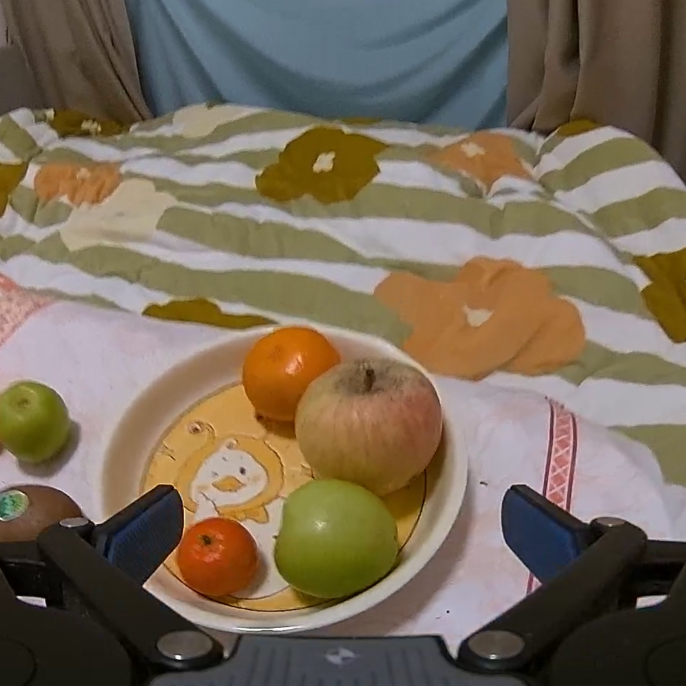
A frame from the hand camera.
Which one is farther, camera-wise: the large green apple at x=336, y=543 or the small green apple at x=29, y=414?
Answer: small green apple
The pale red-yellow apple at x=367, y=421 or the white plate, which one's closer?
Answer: pale red-yellow apple
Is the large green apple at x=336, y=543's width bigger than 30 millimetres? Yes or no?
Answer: Yes.
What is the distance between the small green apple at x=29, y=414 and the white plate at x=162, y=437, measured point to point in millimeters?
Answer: 89
